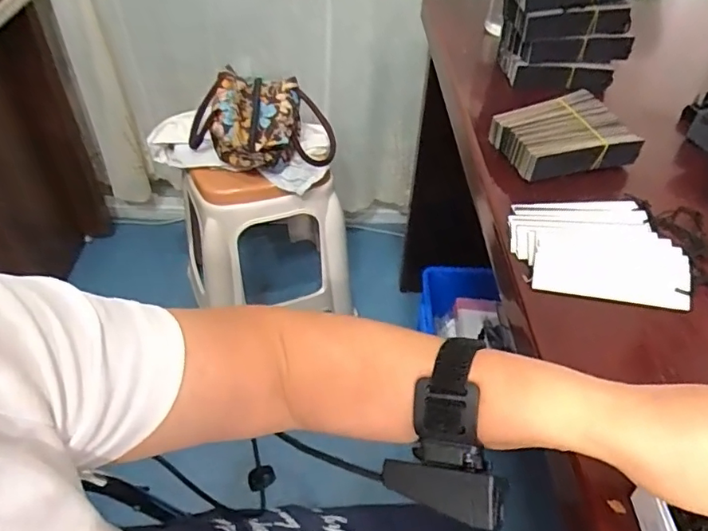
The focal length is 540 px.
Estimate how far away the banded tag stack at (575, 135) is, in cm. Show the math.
Endpoints: (493, 146), (623, 124)
True size ≈ 14.5 cm
Size in pixels = √((623 − 493)² + (146 − 124)²) = 132 px
Distance from the camera = focal length × true size ÷ size in pixels = 540 × 14.5 ÷ 132 = 59.3 cm
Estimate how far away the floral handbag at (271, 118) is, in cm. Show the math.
Endpoints: (188, 138), (335, 138)
True size ≈ 28.1 cm
Size in pixels = 335 − 188 = 147 px
Distance from the camera = focal length × true size ÷ size in pixels = 540 × 28.1 ÷ 147 = 103.2 cm
